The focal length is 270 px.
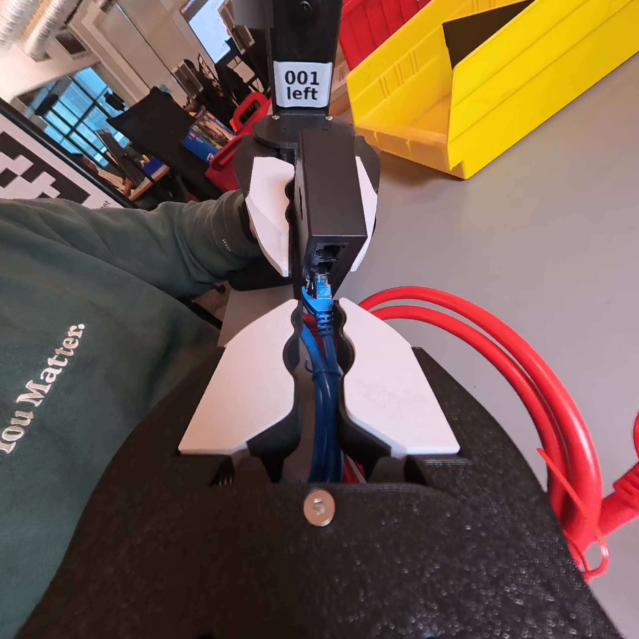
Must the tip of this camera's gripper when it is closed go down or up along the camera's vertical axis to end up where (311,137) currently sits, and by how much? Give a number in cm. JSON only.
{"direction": "up", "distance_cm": 7.5}

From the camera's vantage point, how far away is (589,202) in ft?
0.652

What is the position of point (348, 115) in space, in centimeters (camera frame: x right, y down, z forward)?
(6.2, -43.4, 57.0)

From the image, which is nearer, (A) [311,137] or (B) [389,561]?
(B) [389,561]

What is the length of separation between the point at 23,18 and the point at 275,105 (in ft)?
21.694

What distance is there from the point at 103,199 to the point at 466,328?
2.706 feet

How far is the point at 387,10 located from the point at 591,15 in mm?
522

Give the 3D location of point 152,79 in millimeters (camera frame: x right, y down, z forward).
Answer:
(-3005, -4338, 4836)

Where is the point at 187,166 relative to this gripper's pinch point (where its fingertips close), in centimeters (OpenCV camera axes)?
(-49.0, -55.7, 84.9)

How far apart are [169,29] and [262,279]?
21.743 ft

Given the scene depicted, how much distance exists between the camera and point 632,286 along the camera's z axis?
0.158m

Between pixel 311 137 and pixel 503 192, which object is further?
pixel 503 192

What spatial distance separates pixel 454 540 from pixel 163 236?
0.447 meters

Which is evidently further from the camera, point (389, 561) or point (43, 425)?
point (43, 425)

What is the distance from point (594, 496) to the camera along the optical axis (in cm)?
7.5

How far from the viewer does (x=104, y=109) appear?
492.2 centimetres

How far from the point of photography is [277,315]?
0.369 feet

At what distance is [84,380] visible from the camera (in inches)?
10.02

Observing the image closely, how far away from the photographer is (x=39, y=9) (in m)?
3.741

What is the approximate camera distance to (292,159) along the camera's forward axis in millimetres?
186

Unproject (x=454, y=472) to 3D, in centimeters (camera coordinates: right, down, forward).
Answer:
(3.0, 3.4, 5.9)

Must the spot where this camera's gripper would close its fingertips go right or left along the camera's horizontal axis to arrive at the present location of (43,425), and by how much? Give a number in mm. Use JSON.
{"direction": "left", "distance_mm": 229}

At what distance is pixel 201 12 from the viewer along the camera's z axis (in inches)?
159.24

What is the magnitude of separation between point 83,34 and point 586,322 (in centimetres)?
762.2

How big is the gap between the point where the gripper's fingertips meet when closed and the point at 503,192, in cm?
22.3

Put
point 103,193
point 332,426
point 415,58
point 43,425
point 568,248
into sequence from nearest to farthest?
point 332,426
point 568,248
point 43,425
point 415,58
point 103,193

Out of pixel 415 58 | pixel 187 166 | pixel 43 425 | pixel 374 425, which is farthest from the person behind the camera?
pixel 187 166
